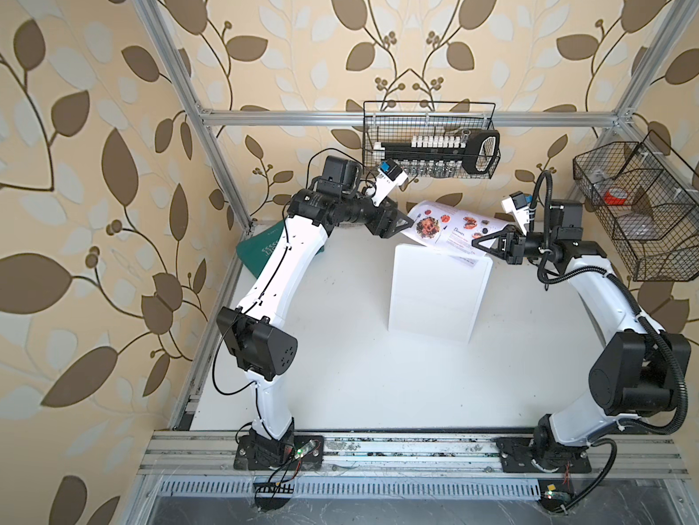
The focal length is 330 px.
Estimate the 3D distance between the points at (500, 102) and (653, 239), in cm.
51.7
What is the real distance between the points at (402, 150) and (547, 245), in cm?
42.2
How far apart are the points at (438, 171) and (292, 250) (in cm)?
53.0
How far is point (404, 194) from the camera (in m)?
1.164
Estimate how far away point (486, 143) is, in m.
0.830
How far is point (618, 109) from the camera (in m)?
0.910
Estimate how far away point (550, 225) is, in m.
0.689
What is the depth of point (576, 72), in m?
0.853
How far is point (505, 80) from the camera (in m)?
0.871
